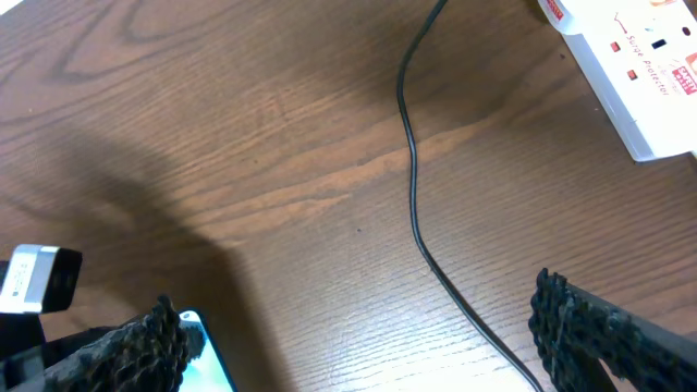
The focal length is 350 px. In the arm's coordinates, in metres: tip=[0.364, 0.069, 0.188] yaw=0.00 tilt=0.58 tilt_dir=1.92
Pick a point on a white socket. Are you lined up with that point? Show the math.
White socket: pixel (638, 65)
Where the gripper would land: (399, 264)
Error right in the picture ≈ 0.162 m
Error up in the picture ≈ 0.138 m
Picture right, in the arm's axes = (cos(yaw), sin(yaw)) = (cos(0.00), sin(0.00)) = (1.000, 0.000)
Picture up, in the arm's axes = (-sin(yaw), cos(yaw)) = (0.000, 1.000)
Move = error right × picture right + error up × picture up = 0.162 × (1.000, 0.000) + 0.138 × (0.000, 1.000) = (0.162, 0.138) m
New position = tip + move = (0.364, 0.069) + (0.162, 0.138) = (0.526, 0.207) m
Distance to move = √(0.162² + 0.138²) = 0.213 m
Lined up (within 0.02 m)? 0.213 ≥ 0.02, so no
